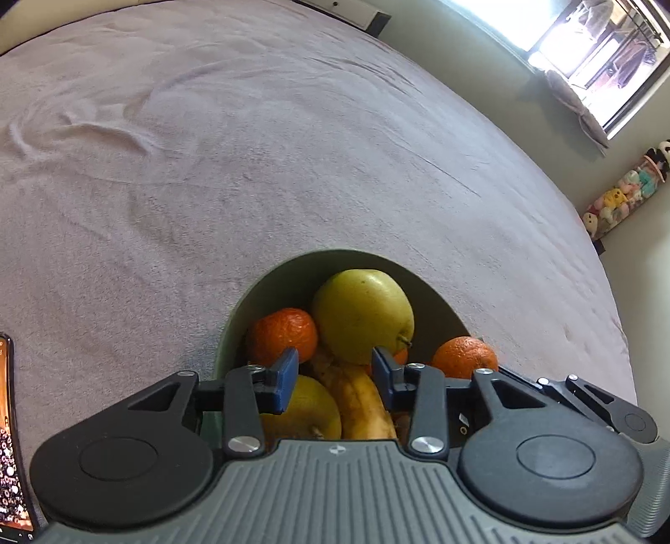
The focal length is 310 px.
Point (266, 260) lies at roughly 0.261 m from the camera.
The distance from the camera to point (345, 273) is 0.196 m.
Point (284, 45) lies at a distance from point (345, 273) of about 0.685 m.
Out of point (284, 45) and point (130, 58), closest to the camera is point (130, 58).
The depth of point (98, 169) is 0.219 m.
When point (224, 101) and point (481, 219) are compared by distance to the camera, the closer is point (224, 101).
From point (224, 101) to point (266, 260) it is 0.265 m.
